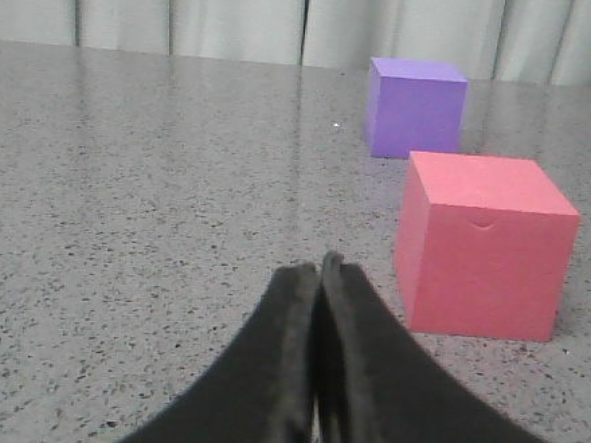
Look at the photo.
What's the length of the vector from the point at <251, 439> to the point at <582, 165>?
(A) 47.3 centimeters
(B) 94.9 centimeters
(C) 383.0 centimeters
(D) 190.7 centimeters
(A)
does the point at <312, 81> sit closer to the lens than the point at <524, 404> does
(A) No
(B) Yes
(A)
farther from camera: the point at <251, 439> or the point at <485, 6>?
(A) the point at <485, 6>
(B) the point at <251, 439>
(A)
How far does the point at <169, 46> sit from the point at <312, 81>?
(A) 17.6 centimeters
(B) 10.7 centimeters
(A)
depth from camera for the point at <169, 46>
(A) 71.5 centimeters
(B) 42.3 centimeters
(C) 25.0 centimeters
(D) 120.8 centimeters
(A)
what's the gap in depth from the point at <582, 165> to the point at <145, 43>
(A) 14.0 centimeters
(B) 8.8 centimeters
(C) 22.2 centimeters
(C)
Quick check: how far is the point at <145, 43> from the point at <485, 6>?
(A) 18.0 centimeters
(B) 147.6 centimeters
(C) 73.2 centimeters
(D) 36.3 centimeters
(D)
